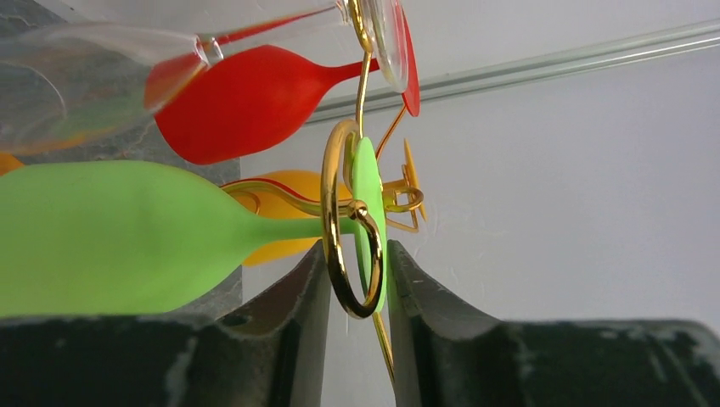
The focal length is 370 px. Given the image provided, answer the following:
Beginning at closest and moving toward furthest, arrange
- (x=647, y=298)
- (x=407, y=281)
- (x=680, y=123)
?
(x=407, y=281) → (x=647, y=298) → (x=680, y=123)

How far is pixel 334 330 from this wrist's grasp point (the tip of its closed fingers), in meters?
0.486

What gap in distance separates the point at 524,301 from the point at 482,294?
58mm

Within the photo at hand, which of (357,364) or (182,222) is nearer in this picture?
(182,222)

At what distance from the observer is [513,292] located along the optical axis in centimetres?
53.6

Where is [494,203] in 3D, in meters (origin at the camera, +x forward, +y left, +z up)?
(0.568, -0.200, 0.003)

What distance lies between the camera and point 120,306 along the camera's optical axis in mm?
116

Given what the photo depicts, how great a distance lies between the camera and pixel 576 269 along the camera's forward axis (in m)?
0.521

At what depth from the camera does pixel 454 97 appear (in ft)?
2.016

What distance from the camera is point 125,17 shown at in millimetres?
414

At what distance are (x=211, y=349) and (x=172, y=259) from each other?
9.2cm

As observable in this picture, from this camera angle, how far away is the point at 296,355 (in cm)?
6.8

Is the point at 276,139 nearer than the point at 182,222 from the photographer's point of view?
No

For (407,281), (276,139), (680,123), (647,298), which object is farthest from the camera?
(680,123)

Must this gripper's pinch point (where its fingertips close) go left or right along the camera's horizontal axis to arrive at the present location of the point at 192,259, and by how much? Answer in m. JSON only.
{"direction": "left", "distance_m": 0.055}

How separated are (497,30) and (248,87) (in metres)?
0.403

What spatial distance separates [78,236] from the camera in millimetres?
113

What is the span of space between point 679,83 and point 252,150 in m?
0.622

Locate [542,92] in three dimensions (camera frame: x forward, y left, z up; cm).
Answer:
(58.2, -28.1, 17.9)

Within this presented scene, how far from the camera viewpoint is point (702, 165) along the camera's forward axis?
507mm

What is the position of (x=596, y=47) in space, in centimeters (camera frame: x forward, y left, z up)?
(55.3, -35.1, 24.1)

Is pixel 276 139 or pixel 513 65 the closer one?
pixel 276 139

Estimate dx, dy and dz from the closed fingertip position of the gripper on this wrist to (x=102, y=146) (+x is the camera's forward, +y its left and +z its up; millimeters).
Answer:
(246, 285, 82)

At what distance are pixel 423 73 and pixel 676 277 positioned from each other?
46.0cm

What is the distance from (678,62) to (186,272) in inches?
28.03

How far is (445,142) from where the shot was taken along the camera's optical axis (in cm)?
60.5

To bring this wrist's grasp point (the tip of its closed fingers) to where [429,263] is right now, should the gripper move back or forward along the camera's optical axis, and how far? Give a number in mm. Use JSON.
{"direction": "forward", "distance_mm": 427}
